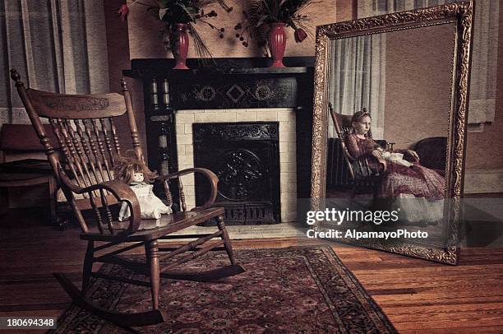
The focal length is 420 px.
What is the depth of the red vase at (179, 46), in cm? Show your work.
Edge pixels: (179, 23), (182, 69)
Real size ~ 34.4 cm
Size in pixels = sqrt((182 - 179)**2 + (69 - 23)**2) = 46 px
Distance = focal length * real size / size in pixels = 420 * 34.4 / 46 = 314.1 cm
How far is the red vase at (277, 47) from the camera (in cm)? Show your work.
Edge pixels: (277, 22), (277, 67)
Real size ~ 33.6 cm
Size in pixels = 67 - 22 = 45 px
Distance = focal length * real size / size in pixels = 420 * 33.6 / 45 = 313.6 cm
